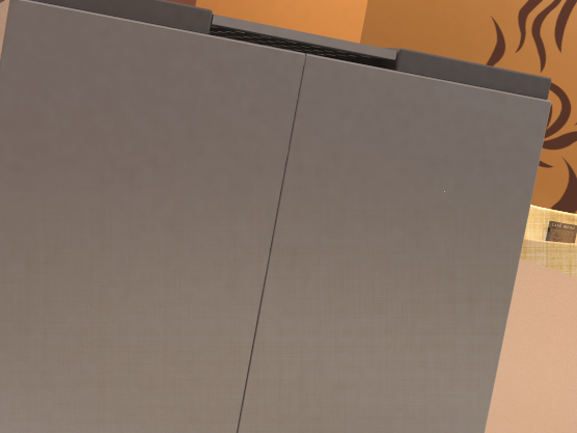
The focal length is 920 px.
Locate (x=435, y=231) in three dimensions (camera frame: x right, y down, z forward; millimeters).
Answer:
(72, 7, 461)

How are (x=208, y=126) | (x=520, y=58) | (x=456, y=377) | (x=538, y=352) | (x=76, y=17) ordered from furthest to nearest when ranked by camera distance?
(x=520, y=58) → (x=538, y=352) → (x=456, y=377) → (x=208, y=126) → (x=76, y=17)

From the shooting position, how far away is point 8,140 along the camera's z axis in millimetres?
380

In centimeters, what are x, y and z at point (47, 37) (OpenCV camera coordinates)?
(-10, -8, 38)

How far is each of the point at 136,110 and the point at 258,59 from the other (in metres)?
0.06

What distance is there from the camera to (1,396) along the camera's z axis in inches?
15.7

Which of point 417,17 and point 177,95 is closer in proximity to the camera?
point 177,95

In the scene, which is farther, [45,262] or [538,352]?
[538,352]

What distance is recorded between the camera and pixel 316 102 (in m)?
0.43

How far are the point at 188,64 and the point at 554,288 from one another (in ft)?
5.91

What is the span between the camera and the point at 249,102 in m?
0.42

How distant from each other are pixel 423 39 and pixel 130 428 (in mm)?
6772

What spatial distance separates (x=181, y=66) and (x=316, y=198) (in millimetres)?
90

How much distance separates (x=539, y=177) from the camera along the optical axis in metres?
6.68

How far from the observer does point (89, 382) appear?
1.35 feet

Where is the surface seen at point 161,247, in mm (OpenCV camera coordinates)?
(-57, 14, 413)

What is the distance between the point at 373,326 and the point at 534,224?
5972 mm

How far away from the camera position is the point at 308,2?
730 centimetres

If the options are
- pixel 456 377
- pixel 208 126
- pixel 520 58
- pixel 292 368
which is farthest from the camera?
pixel 520 58

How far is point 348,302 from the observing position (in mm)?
452

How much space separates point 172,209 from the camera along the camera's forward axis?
412 millimetres

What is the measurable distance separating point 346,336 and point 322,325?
0.05ft

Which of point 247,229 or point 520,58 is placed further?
point 520,58
